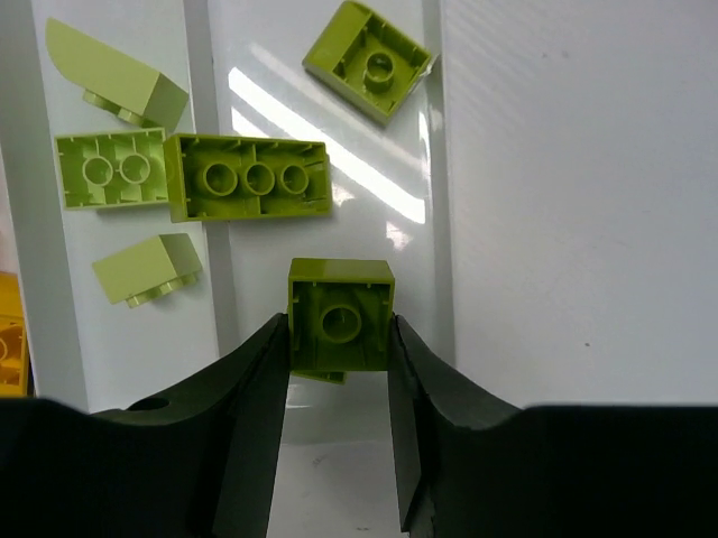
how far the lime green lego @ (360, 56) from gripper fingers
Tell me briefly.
4.8 inches away.
